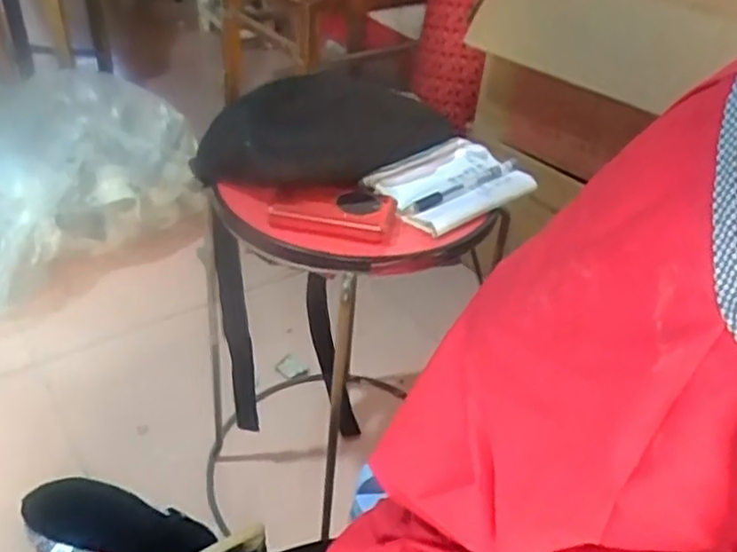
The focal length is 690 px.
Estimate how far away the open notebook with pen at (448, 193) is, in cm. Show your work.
Edges: (361, 181), (536, 188)
Real size across the line of sight ≈ 17.1 cm
Size in pixels = √((536 - 361)² + (188 - 181)²) = 175 px
Distance from the camera = focal length × real size / size in pixels = 690 × 17.1 / 175 = 67.4 cm
